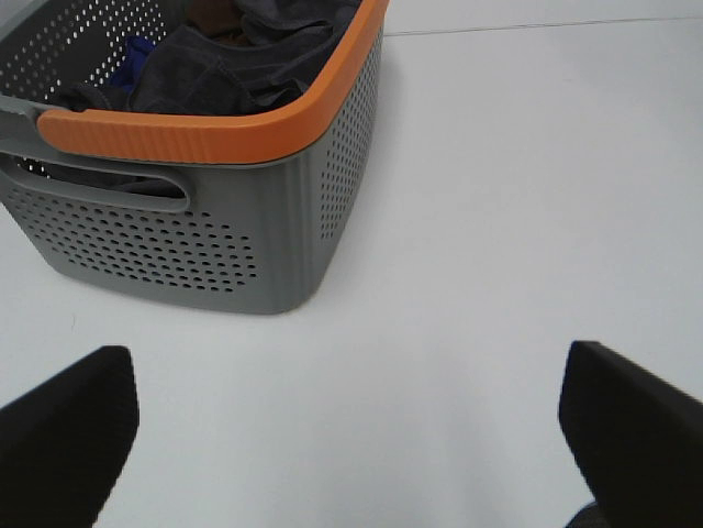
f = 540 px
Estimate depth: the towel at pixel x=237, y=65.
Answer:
About 535 mm
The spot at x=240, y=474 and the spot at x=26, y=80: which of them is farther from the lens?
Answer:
The spot at x=26, y=80
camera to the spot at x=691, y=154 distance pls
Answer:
About 550 mm
